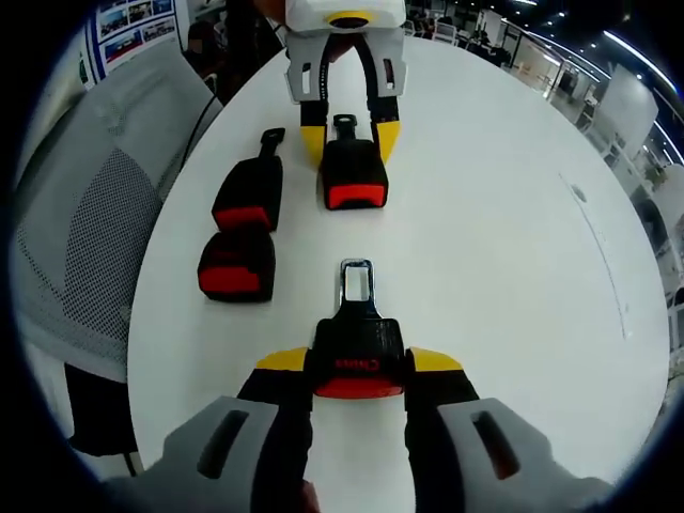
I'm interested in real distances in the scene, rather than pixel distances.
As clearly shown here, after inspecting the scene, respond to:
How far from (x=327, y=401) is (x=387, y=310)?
2.91 inches

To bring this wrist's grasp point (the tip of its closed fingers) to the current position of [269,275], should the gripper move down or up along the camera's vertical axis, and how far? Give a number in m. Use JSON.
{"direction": "up", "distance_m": 0.049}

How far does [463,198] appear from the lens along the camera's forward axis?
0.695 feet

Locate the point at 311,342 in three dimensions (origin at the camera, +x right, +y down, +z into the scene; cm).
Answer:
(-2.4, 5.7, 14.0)

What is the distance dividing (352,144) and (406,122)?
0.474ft

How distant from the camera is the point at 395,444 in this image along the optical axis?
0.349 feet

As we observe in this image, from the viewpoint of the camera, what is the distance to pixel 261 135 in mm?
255

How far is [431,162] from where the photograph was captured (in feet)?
0.778

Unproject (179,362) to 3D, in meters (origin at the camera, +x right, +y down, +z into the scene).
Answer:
(-0.128, 0.081, 0.122)

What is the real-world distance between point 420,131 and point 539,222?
0.199m

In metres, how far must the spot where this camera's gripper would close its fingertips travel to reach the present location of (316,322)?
0.037

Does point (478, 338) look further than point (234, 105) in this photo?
No

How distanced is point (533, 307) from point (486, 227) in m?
0.093

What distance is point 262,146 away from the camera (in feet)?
0.748

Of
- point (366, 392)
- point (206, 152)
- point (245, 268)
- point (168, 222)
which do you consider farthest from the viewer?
point (206, 152)

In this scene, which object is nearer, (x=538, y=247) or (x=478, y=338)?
(x=478, y=338)

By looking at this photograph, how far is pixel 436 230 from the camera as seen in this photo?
18.8cm

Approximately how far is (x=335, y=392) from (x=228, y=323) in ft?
0.298

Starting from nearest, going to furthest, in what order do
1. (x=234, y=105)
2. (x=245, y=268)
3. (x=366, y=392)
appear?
(x=366, y=392) → (x=245, y=268) → (x=234, y=105)

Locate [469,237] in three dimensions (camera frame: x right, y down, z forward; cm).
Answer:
(11.1, -1.6, 18.7)

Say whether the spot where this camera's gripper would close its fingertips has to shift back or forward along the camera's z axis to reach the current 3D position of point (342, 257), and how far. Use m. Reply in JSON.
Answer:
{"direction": "forward", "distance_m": 0.046}

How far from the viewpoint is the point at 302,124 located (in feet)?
0.542

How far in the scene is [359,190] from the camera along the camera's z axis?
0.561ft

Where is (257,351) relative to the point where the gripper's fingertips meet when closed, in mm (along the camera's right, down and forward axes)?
(-65, 2, 9)

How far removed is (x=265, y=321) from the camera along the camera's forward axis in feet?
0.475

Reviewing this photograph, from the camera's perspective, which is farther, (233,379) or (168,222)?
(168,222)

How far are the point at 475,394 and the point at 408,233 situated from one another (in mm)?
141
